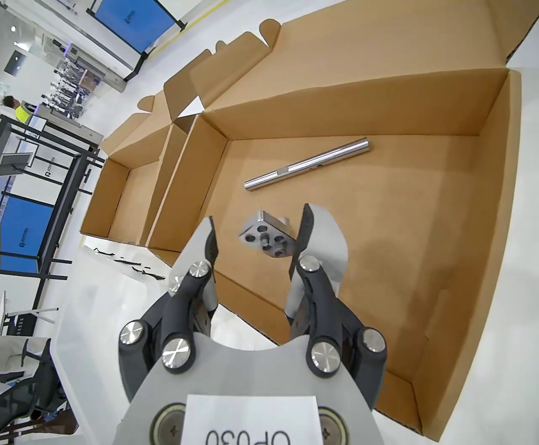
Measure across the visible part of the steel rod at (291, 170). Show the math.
Actual size ≈ 15.7 cm
Endpoints: (244, 188), (369, 143)
Apparent size = √((369 - 244)² + (188 - 143)²) = 133 px
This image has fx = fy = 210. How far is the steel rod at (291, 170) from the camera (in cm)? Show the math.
Depth = focal length × actual size / apparent size = 210 × 15.7 / 133 = 24.8 cm
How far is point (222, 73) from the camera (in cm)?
31.0
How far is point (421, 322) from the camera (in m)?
0.149
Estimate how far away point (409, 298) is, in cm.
15.7
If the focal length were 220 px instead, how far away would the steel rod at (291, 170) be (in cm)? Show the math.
Depth = focal length × actual size / apparent size = 220 × 15.7 / 133 = 26.0 cm
